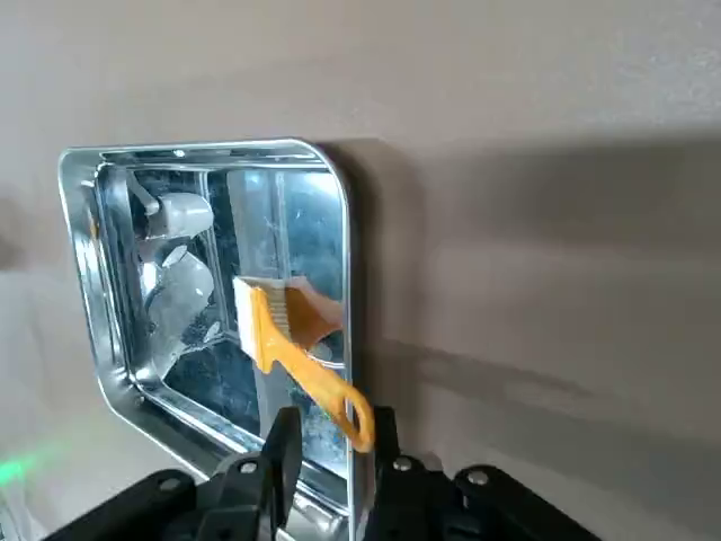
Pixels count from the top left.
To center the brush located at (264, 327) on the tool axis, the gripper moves 3.5 centimetres to the left and 2.6 centimetres up.
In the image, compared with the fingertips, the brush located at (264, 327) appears higher.
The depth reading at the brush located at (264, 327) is 19.2 centimetres.
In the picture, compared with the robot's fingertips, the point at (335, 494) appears lower.
